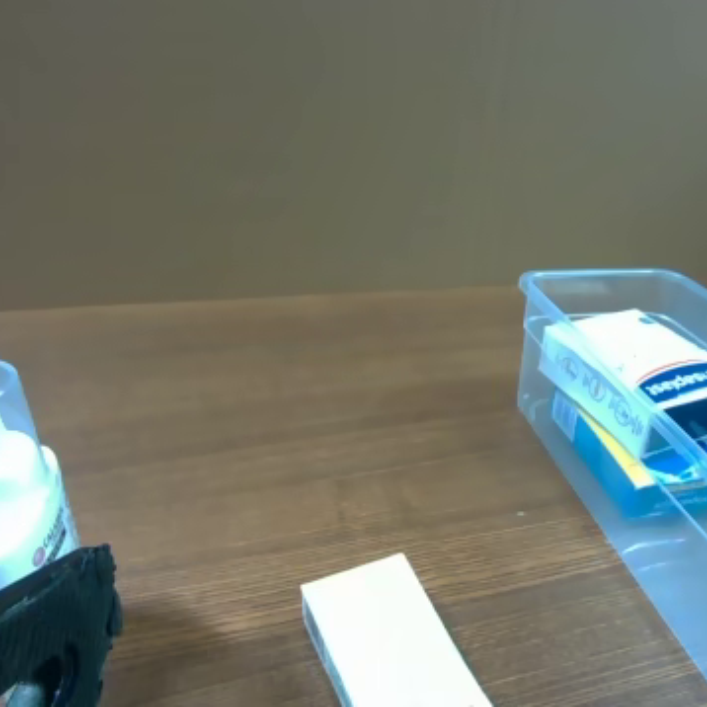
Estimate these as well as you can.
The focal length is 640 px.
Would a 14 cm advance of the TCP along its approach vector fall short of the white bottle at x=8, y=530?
No.
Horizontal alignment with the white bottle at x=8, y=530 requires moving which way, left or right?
Left.
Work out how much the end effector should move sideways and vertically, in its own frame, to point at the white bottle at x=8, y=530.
Left by 13.8 cm; down by 7.1 cm.
